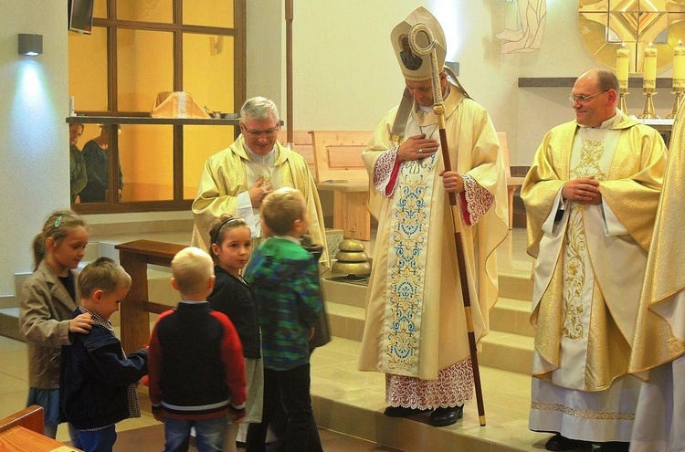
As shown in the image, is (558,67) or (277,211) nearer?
(277,211)

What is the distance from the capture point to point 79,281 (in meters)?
3.47

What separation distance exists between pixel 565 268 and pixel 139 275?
2.38 meters

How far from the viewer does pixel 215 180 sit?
484 centimetres

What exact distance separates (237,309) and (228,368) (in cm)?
39

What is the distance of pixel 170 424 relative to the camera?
11.1ft

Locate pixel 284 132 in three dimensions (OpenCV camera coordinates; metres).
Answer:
(-0.51, -0.83, 9.20)

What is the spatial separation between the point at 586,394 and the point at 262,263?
1462 millimetres

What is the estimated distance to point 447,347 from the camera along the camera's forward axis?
15.3 ft

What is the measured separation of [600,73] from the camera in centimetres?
423

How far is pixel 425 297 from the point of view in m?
4.68

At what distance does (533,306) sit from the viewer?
4.40 metres

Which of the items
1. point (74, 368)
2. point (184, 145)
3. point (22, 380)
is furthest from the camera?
point (184, 145)

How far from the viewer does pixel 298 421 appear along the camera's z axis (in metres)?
3.83

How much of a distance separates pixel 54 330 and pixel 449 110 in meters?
2.12

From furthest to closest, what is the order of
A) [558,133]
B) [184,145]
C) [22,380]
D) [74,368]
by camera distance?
[184,145] > [22,380] > [558,133] > [74,368]

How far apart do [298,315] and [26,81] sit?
4.87 metres

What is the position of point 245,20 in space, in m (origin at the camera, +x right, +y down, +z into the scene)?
(-0.96, -2.03, 10.26)

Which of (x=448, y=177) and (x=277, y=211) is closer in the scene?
(x=277, y=211)

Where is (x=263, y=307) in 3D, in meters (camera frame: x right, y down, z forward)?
(-0.29, 0.30, 3.76)

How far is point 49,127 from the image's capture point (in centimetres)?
802

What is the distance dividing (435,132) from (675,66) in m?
2.40
